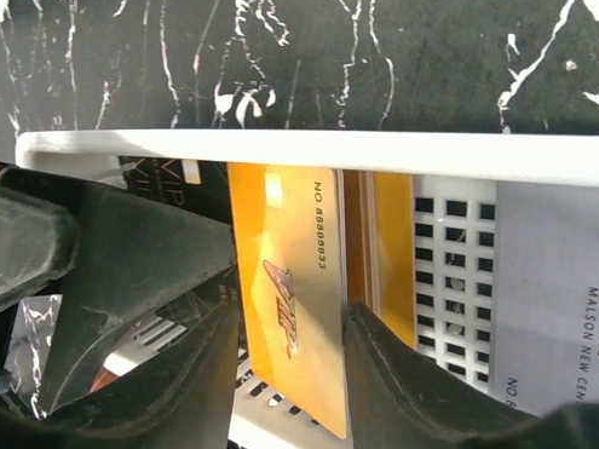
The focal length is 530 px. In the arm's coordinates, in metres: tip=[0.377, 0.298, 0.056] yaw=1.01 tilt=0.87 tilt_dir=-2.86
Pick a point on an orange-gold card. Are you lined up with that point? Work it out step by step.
Orange-gold card: pixel (286, 197)
Where the gripper would land if it went straight down: (312, 298)
Gap right in the picture ≈ -0.009 m
Gap up in the picture ≈ 0.030 m
Picture right, in the arm's axes = (cos(yaw), sin(yaw)) = (cos(1.01), sin(1.01)) = (0.532, 0.847)
Picture up, in the arm's axes = (-sin(yaw), cos(yaw)) = (-0.847, 0.532)
Move = gap right * picture right + gap up * picture up = -0.009 * (0.532, 0.847) + 0.030 * (-0.847, 0.532) = (-0.030, 0.008) m
New position = tip + move = (0.377, 0.298) + (-0.030, 0.008) = (0.347, 0.306) m
Distance to move = sqrt((-0.030)^2 + 0.008^2) = 0.031 m
Lined up (within 0.02 m)? 0.031 >= 0.02, so no
